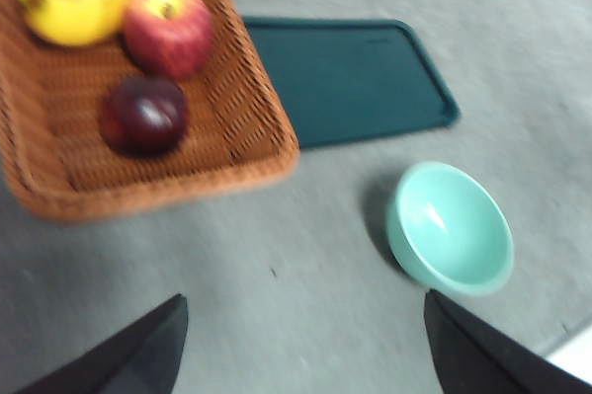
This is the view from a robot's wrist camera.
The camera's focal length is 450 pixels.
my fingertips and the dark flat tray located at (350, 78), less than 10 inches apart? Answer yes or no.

no

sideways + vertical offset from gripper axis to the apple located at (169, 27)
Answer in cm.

left by 10.7 centimeters and up by 7.2 centimeters

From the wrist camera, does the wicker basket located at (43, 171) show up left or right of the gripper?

left

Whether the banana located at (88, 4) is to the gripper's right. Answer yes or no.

no

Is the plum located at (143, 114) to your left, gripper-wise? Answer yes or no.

yes

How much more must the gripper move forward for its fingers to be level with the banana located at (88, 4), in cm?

approx. 27.1 centimeters

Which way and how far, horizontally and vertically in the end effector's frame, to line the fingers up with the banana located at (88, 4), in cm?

left by 16.9 centimeters and up by 8.9 centimeters

